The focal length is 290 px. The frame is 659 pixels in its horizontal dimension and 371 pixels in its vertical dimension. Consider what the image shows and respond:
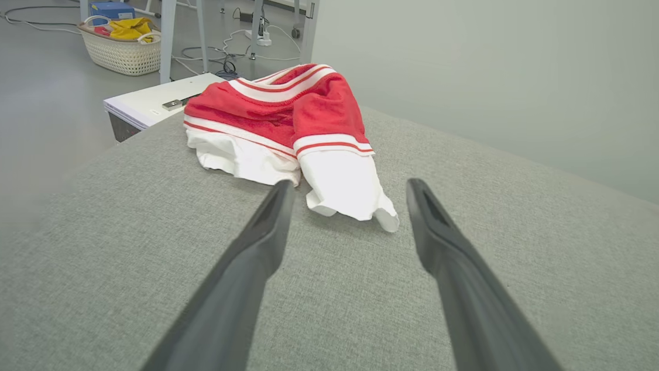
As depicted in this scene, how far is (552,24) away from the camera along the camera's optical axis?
1.640 feet

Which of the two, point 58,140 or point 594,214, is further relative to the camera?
point 58,140

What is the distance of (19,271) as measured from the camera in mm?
196

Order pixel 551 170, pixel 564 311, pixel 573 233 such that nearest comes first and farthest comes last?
pixel 564 311 → pixel 573 233 → pixel 551 170

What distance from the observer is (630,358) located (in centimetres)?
20.4

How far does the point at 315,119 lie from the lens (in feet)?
0.896

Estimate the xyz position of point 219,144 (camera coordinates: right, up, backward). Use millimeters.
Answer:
(-106, 40, -277)

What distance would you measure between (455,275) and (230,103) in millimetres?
297

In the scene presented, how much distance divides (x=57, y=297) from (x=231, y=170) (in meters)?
0.154

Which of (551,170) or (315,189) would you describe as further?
(551,170)

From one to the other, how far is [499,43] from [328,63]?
38.4 centimetres

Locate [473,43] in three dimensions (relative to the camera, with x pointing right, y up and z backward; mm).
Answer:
(300, 296, -566)

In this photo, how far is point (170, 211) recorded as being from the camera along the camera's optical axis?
0.799 feet

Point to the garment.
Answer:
(292, 120)

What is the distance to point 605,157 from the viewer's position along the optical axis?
597mm

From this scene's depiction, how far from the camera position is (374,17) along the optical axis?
1.992 feet

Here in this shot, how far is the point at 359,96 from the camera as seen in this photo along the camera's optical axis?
723 mm

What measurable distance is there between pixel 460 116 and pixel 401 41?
22.4 cm

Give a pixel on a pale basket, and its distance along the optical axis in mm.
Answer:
(120, 56), 1100 mm
